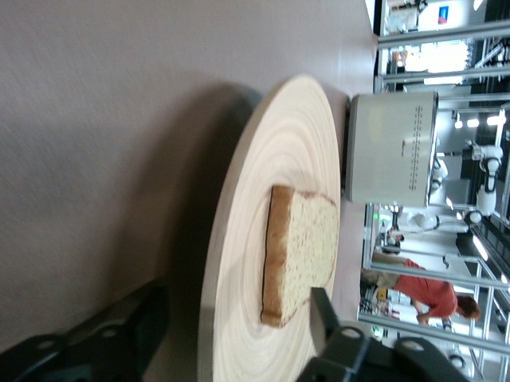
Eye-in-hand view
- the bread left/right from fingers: 5.1 centimetres to the right
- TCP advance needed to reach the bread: 12.4 centimetres
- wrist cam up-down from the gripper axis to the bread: 1.1 centimetres up
